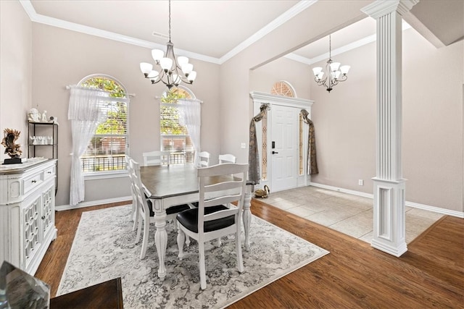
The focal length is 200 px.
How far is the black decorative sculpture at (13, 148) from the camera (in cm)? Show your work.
Edges: (9, 128), (12, 164)
True span ~ 33.5 cm
Apparent span = sqrt((12 - 9)**2 + (164 - 128)**2) = 36 px
Distance from the camera = focal length * true span / apparent span = 200 * 33.5 / 36 = 186.1 cm
